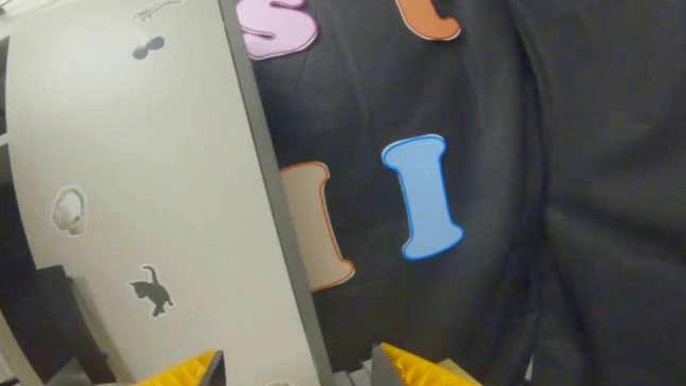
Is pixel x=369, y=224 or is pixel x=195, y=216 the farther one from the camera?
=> Pixel x=369, y=224
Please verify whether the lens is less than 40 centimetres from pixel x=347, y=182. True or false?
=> False
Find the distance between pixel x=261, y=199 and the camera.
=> Roughly 31.3 centimetres
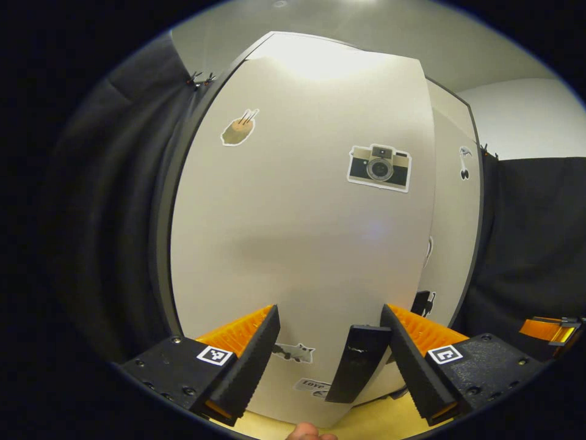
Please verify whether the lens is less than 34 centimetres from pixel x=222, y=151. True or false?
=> True
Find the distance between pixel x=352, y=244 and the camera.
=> Roughly 13.4 centimetres
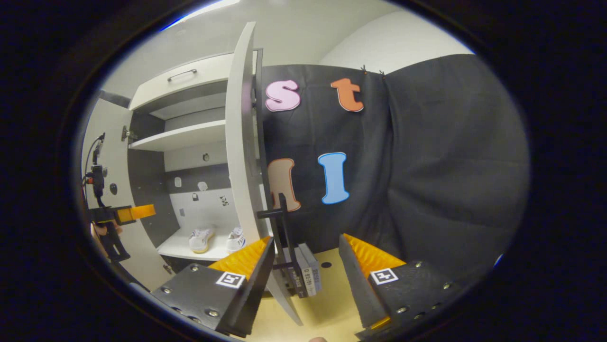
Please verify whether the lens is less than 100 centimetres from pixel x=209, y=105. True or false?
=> True
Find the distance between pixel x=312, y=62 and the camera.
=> Roughly 234.1 centimetres
